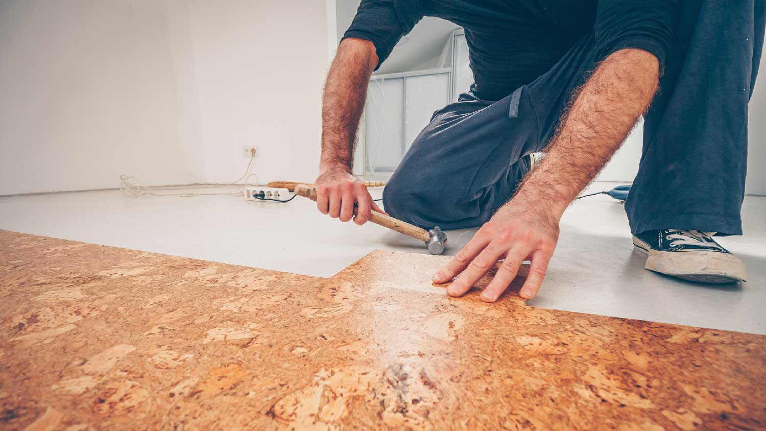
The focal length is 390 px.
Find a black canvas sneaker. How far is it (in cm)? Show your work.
Location: (689, 256)
Endpoints: (632, 239), (746, 271)
Apparent span = √((746 − 632)² + (271 − 239)²) = 118 px
Physical span ≈ 19.2 cm
Depth = focal length × physical span ÷ apparent span = 390 × 19.2 ÷ 118 = 63.5 cm
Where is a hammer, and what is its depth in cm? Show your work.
Location: (393, 223)
Endpoints: (295, 187), (445, 245)
Apparent span = √((445 − 295)² + (245 − 187)²) = 161 px
Physical span ≈ 32.0 cm
Depth = focal length × physical span ÷ apparent span = 390 × 32.0 ÷ 161 = 77.5 cm
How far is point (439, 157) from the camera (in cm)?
93.6
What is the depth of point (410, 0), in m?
0.850
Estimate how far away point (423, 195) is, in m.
0.948
